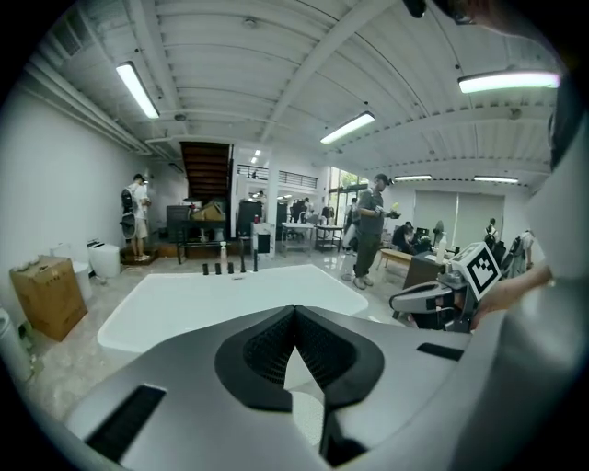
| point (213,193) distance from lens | 15 feet. |
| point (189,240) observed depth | 9 feet. |
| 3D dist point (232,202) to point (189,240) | 5 feet. |
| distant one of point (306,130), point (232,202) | Point (232,202). |
